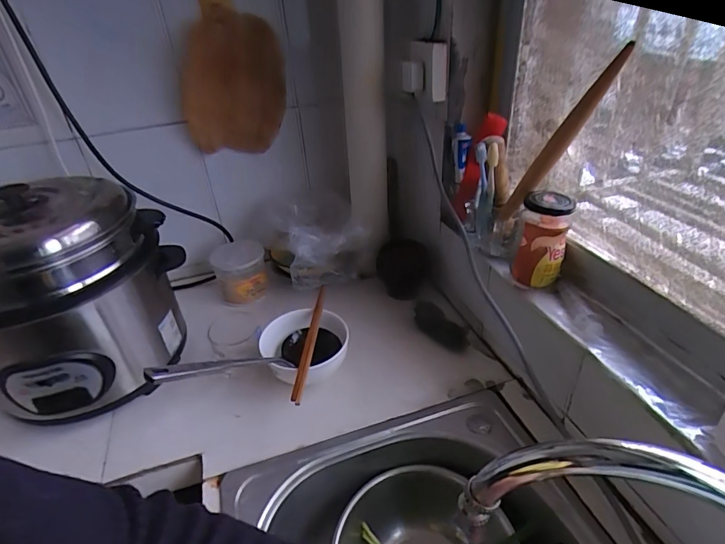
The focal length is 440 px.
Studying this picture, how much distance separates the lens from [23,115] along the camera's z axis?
692mm

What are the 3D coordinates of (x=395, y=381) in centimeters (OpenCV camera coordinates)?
(5.2, 17.0, 68.2)

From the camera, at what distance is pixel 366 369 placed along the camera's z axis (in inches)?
27.46

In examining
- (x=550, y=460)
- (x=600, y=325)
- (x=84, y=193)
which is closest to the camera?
(x=550, y=460)

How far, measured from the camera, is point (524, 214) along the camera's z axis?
2.029ft

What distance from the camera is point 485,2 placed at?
0.667m

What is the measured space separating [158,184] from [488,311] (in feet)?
2.291

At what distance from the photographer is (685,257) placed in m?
0.471

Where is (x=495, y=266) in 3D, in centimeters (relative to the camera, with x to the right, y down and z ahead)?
(21.0, -0.9, 69.5)

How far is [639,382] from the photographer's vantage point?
1.591 feet

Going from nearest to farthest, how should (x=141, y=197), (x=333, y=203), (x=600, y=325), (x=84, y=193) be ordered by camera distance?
(x=600, y=325)
(x=84, y=193)
(x=141, y=197)
(x=333, y=203)

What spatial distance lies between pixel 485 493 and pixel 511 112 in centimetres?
56.1

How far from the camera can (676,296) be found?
49.1 centimetres

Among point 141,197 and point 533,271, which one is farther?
point 141,197

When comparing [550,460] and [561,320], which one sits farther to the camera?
[561,320]

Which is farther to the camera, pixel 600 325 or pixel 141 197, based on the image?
pixel 141 197

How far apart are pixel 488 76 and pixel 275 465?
0.675 meters

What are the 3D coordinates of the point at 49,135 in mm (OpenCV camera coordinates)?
(-504, -220, 707)

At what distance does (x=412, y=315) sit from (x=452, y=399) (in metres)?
0.181

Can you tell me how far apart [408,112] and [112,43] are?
1.708ft

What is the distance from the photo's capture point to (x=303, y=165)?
0.898 m

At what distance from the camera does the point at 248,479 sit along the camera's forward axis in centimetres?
55.6

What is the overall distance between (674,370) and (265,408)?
21.20 inches
